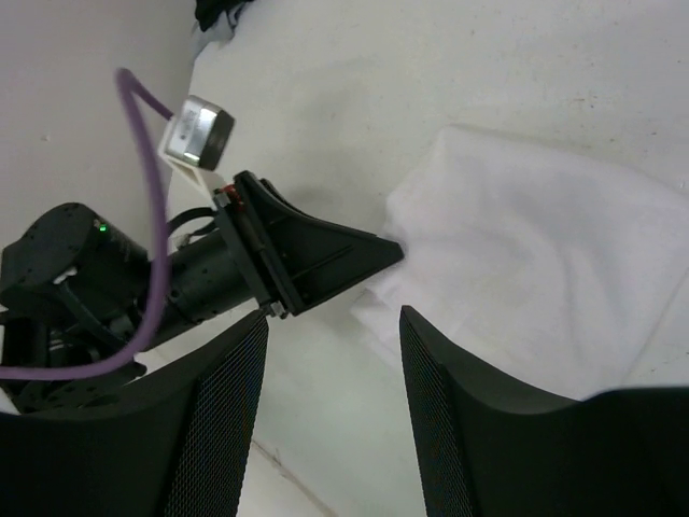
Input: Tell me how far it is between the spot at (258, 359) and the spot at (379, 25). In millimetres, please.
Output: 344 mm
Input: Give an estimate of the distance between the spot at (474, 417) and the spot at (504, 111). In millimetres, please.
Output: 258 mm
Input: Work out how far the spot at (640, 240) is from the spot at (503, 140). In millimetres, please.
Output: 103 mm
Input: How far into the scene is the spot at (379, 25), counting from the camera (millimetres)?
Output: 375 mm
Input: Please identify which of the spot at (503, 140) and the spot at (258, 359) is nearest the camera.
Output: the spot at (258, 359)
